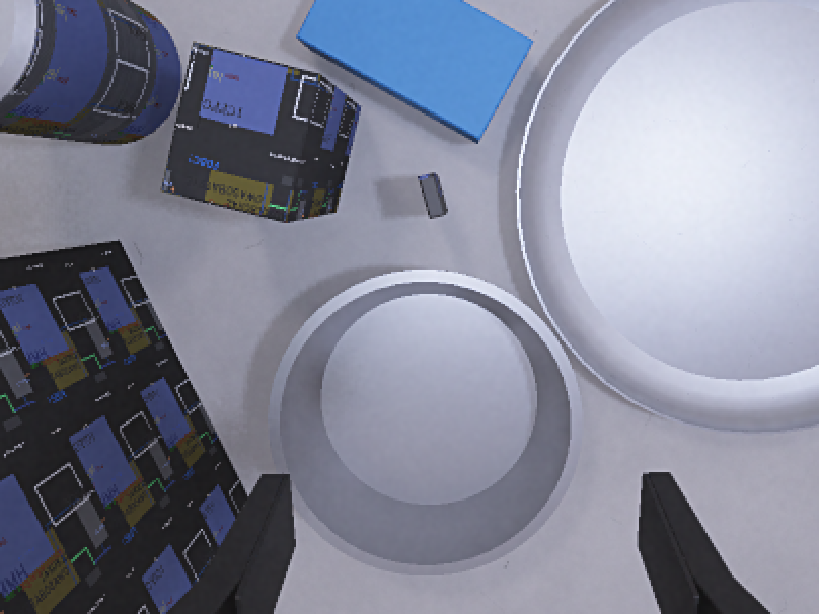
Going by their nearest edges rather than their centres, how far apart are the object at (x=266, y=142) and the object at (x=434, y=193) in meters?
0.036

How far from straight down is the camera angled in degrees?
10

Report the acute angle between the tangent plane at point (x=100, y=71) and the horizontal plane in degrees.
90

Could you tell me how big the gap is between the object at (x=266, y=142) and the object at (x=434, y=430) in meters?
0.032

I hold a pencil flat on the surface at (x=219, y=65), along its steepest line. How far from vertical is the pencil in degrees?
90

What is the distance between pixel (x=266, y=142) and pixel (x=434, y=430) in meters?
0.167

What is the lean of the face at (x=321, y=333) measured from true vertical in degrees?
16

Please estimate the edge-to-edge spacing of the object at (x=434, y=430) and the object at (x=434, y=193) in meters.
0.021

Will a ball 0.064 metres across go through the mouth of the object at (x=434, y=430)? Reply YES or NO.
YES

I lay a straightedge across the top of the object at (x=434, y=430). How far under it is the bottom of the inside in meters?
0.036

